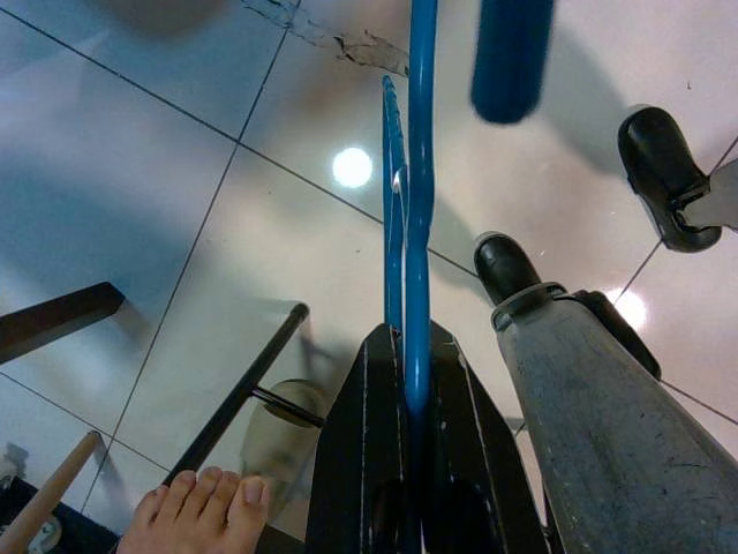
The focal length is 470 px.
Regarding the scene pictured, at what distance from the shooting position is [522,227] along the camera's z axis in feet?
2.175

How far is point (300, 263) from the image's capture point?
729 millimetres

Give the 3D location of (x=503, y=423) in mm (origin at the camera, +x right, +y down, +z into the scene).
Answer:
(20, 22, 72)

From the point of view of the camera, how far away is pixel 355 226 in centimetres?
69.9

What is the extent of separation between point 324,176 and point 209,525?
47.9 centimetres

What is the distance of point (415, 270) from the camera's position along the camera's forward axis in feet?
0.256

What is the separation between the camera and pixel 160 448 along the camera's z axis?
2.878 ft

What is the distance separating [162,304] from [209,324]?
8.7cm

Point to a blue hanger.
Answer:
(418,173)

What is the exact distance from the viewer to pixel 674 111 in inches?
24.00

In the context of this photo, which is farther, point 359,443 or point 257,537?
point 257,537

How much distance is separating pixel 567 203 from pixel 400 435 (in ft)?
2.135

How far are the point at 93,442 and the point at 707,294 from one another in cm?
107.3

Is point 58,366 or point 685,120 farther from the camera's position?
point 58,366

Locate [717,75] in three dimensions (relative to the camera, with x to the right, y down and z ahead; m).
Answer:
(0.441, -0.257, 0.595)

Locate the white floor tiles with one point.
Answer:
(174, 173)

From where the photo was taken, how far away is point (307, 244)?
718 mm

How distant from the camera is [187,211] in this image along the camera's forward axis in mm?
734

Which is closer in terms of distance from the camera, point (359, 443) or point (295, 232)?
point (359, 443)
